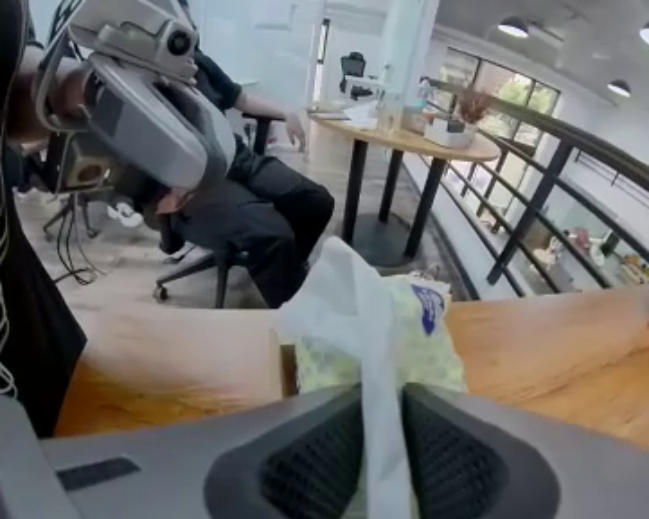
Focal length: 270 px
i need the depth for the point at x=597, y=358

24.5 centimetres.

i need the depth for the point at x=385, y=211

183.1 centimetres.

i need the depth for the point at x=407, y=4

204.9 centimetres.

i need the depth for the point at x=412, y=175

258.8 centimetres.

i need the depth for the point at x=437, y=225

188.5 centimetres.

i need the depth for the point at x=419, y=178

251.3 centimetres.

